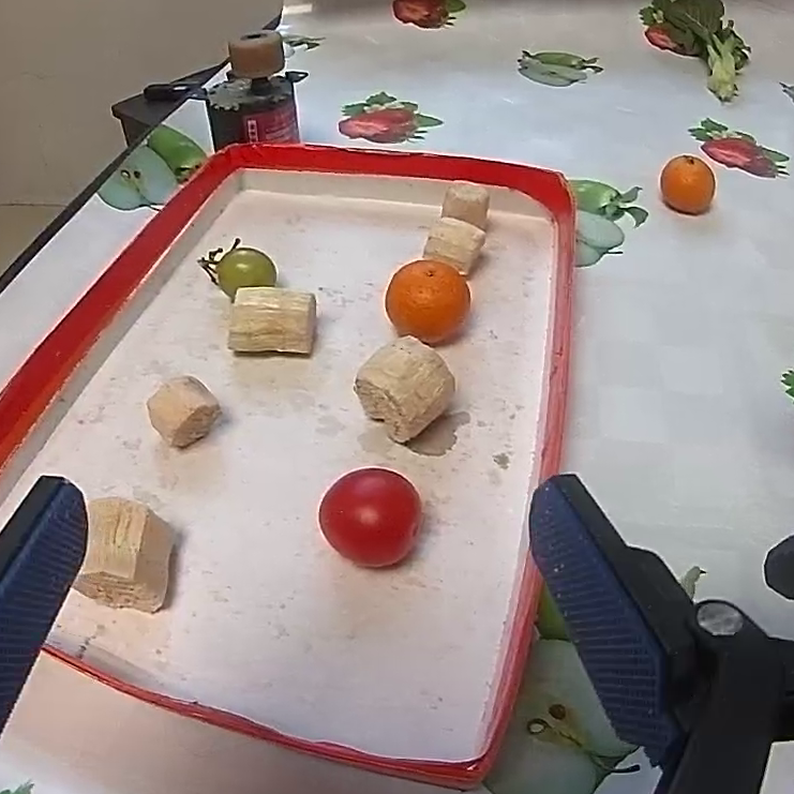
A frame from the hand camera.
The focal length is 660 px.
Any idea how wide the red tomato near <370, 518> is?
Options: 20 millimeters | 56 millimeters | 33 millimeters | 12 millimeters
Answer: 33 millimeters
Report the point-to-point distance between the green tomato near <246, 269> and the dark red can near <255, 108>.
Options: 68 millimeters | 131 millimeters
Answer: 131 millimeters
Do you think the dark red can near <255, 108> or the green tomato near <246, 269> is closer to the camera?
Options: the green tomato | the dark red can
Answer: the green tomato
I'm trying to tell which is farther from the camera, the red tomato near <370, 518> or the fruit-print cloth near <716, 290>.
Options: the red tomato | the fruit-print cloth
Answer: the fruit-print cloth
